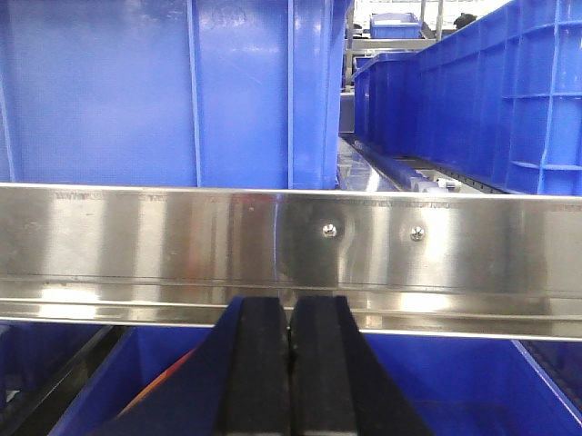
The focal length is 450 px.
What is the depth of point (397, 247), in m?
0.29
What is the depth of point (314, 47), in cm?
29.2
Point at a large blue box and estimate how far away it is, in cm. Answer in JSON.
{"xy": [471, 386], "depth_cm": 90.8}
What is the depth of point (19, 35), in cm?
30.0
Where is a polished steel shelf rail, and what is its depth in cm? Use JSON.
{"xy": [484, 265], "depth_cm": 29.0}
